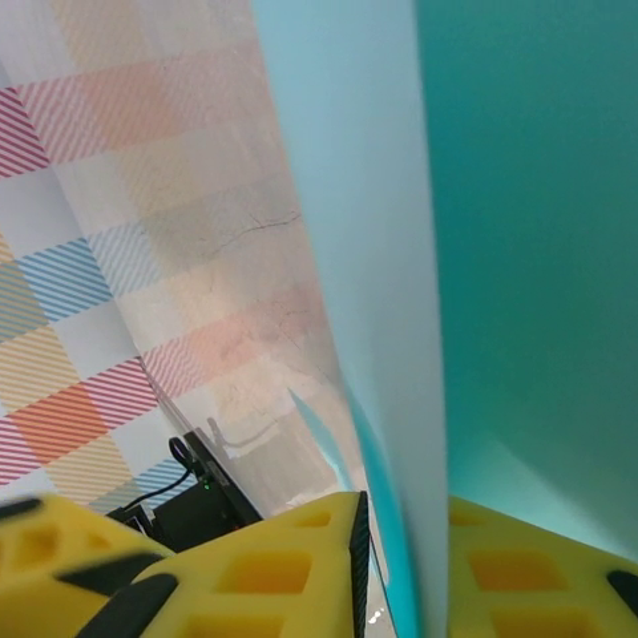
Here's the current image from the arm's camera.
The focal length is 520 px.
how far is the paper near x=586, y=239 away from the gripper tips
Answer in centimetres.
5.8
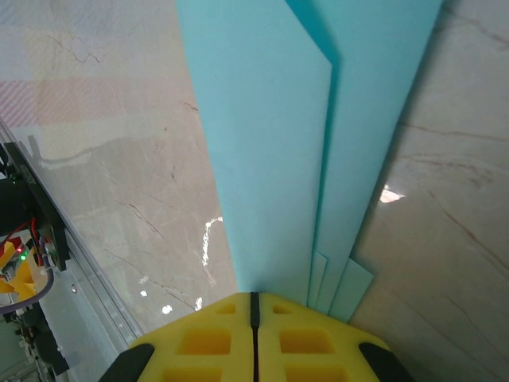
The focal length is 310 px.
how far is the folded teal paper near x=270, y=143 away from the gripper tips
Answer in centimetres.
5.1
